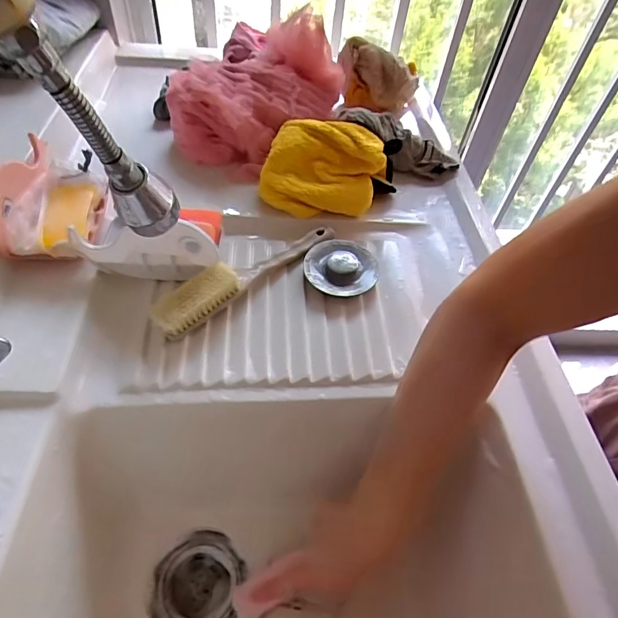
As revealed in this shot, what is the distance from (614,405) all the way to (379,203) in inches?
13.91

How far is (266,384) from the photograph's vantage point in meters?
0.42

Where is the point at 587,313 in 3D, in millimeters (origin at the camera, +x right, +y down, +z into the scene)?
(174, 3, 276)

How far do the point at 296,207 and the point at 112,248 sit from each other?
21.6cm

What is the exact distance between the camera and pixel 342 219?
556 mm

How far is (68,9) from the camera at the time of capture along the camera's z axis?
67.7 cm

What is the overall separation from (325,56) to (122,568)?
667mm

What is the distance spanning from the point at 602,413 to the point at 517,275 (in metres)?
0.31

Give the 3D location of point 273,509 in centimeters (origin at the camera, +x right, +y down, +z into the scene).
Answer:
(-4.1, 23.5, 51.6)

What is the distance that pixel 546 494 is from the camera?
14.52 inches

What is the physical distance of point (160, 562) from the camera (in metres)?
0.49

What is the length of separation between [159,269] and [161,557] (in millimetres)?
318

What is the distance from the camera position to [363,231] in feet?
1.82

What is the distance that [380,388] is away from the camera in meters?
0.43

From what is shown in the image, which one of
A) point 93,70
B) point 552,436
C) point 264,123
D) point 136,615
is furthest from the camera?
point 93,70

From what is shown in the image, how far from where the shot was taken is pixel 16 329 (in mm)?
397

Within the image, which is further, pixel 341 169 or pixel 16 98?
pixel 16 98

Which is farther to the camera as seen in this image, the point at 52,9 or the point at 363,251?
the point at 52,9

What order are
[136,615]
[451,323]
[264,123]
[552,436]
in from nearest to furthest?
[451,323] → [552,436] → [136,615] → [264,123]

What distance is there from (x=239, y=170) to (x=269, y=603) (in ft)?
1.67

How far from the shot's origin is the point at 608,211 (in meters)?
0.23

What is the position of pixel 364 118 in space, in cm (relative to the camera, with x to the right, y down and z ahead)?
(7.6, -26.1, 60.5)

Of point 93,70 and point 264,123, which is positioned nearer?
point 264,123
